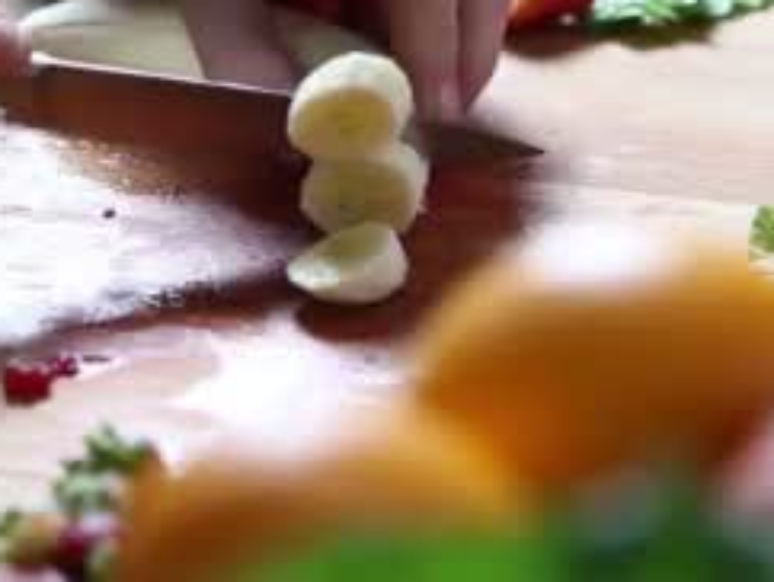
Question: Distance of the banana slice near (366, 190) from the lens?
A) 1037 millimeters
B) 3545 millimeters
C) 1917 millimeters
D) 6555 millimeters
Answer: A

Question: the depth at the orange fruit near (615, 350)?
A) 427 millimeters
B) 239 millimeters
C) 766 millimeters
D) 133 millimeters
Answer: C

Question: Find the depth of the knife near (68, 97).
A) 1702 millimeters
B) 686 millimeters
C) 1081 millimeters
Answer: C

